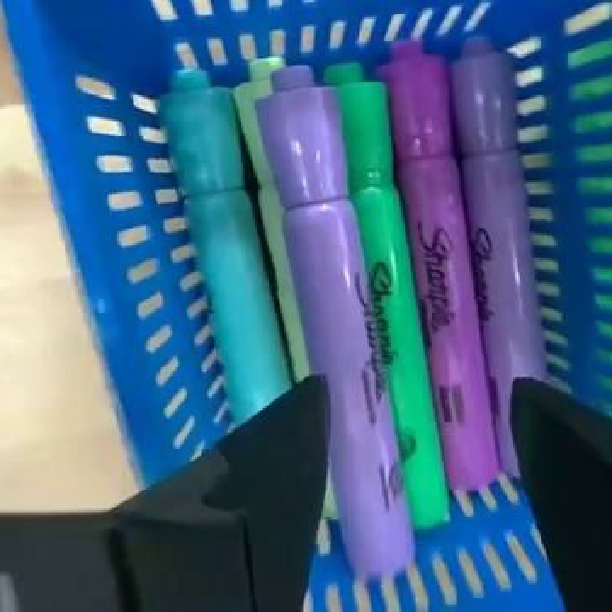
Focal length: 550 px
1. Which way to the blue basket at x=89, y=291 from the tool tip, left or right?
left
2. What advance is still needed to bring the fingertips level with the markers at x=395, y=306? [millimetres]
35 mm
